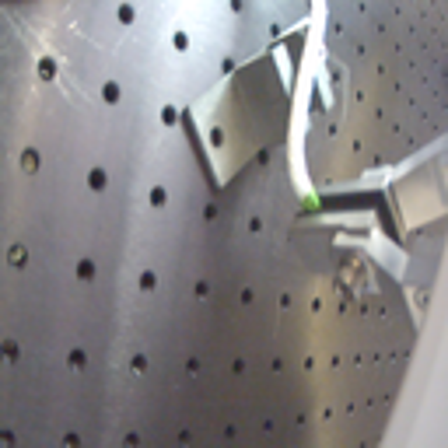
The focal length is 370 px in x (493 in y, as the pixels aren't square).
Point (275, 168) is 0.0cm above the tabletop.
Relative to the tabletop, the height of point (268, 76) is 2.2cm.
